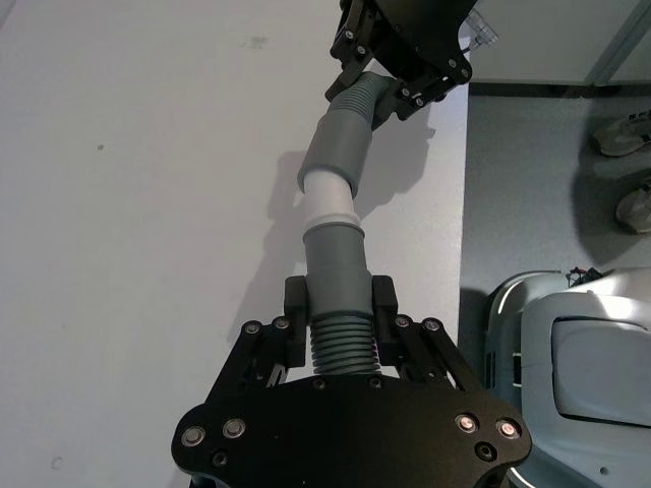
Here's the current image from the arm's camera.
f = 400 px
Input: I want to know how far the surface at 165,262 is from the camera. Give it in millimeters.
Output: 306
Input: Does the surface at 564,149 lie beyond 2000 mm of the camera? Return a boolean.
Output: False
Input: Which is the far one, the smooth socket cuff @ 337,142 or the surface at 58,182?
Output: surface at 58,182
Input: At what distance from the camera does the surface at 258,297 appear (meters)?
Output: 0.297
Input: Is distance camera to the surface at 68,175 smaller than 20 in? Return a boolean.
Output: True
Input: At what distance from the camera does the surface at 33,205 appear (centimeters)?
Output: 32.4
